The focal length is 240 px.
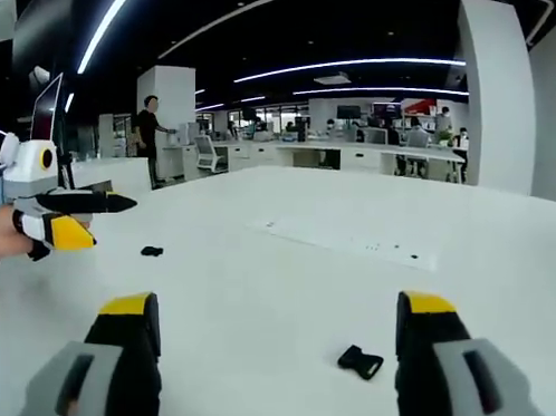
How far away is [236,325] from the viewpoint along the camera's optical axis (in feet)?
0.60

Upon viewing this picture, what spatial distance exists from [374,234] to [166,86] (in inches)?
201.20

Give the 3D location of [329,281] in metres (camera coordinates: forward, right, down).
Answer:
(0.242, 0.056, 0.080)

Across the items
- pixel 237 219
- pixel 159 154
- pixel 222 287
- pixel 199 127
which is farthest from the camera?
pixel 159 154

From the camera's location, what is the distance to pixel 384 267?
0.26 m

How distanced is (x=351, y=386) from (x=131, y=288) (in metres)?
0.24

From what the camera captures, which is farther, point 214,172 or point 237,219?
point 214,172

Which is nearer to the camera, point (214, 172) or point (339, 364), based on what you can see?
point (339, 364)

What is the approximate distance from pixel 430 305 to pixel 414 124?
4.42 metres

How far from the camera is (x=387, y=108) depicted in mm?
4024

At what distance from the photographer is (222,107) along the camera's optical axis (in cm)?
476.1

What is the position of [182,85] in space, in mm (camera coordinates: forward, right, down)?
(4248, -2038, -2595)

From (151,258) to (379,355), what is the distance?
0.29 meters

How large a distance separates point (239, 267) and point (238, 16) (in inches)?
144.02

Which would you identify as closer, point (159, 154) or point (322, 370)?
point (322, 370)

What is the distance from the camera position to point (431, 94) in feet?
13.27

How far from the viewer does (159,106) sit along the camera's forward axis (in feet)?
13.18

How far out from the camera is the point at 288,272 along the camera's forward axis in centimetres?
26.2

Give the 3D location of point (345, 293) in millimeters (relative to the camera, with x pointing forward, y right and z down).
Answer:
(218, 67, 86)

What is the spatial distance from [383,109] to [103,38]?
5.28m

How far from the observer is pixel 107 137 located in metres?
4.30

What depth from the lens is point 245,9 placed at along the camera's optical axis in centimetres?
232.9

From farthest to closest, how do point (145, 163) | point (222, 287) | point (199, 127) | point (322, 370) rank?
1. point (199, 127)
2. point (145, 163)
3. point (222, 287)
4. point (322, 370)
